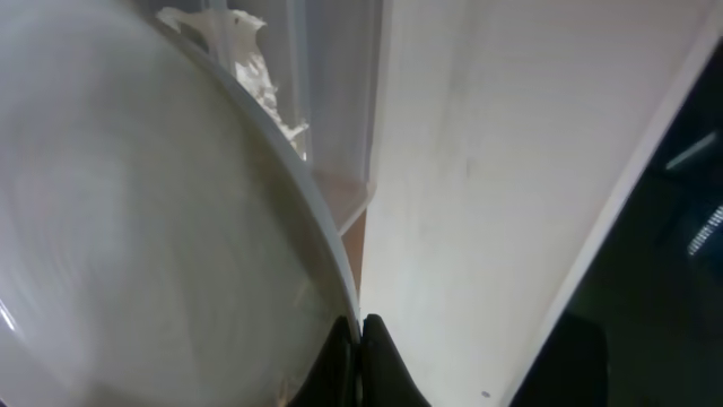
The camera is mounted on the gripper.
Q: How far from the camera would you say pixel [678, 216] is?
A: 0.960 m.
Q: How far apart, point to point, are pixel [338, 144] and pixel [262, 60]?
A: 0.133 m.
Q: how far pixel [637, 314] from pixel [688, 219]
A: 0.291 m.
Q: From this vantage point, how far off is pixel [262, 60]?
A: 0.305 m.
